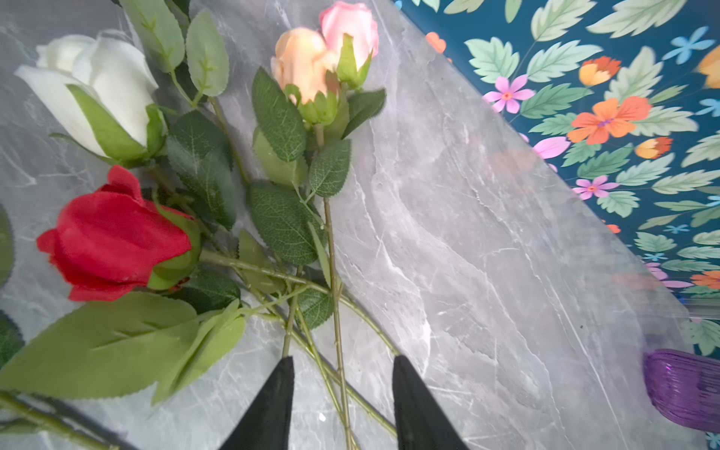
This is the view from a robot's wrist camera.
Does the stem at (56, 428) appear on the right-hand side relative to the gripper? No
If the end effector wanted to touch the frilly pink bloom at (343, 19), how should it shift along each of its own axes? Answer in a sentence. Measured from the fingertips in the gripper frame, the frilly pink bloom at (343, 19) lies 0.3 cm left, 13.3 cm up and 16.8 cm forward.
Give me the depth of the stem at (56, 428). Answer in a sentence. The stem at (56, 428) is at a depth of 12.3 cm.
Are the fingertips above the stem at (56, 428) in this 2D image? Yes.
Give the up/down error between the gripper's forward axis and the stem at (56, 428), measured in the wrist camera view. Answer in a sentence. The tool-frame vertical offset from the gripper line to the stem at (56, 428) comes out to 5.1 cm down.
